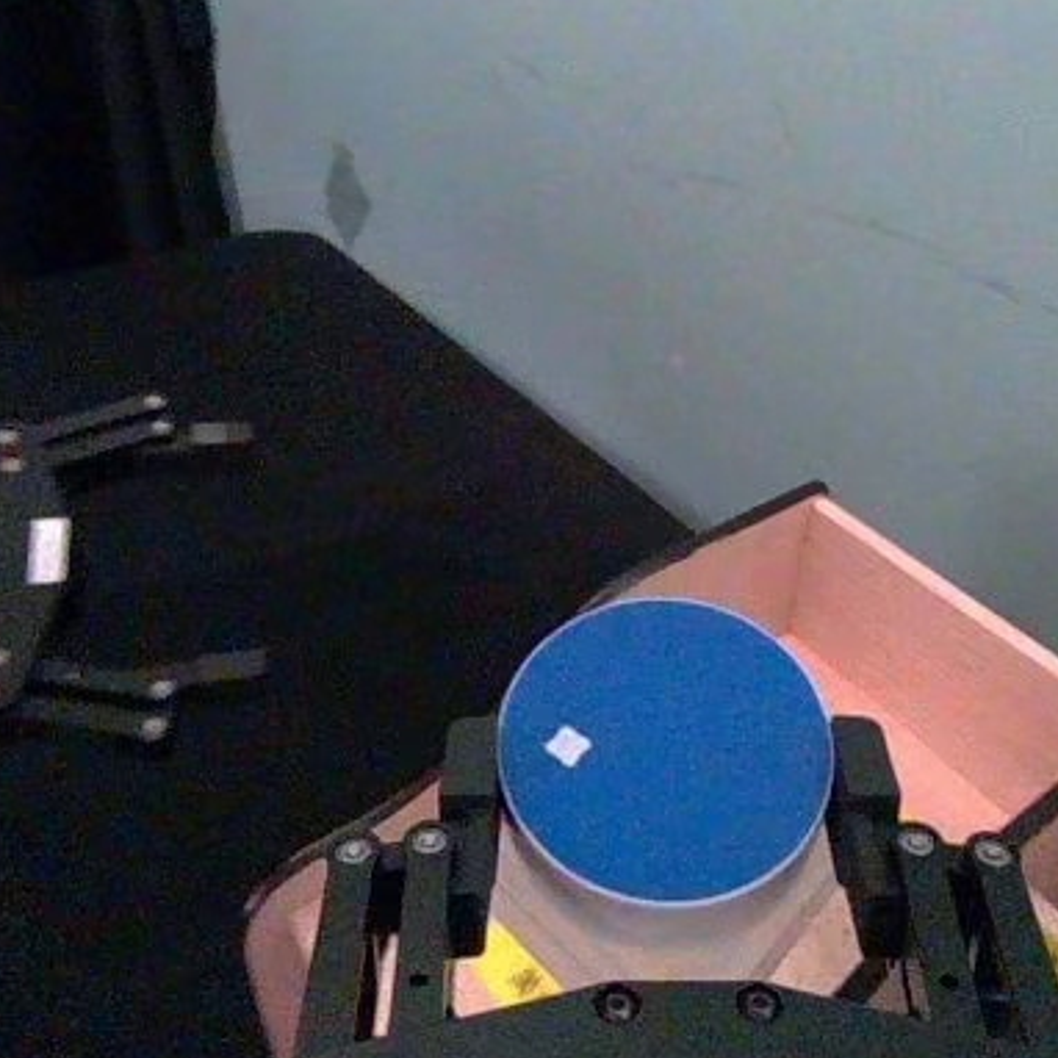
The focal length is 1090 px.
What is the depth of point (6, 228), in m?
0.838
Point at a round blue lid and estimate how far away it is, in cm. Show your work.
Position in the image: (660, 727)
Edges: (499, 750), (829, 750)
Apparent size = 829 − 499 = 330 px
True size ≈ 4.5 cm
Distance = focal length × true size ÷ apparent size = 1090 × 4.5 ÷ 330 = 14.9 cm
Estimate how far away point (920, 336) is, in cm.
39.1
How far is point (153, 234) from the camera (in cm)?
88.6
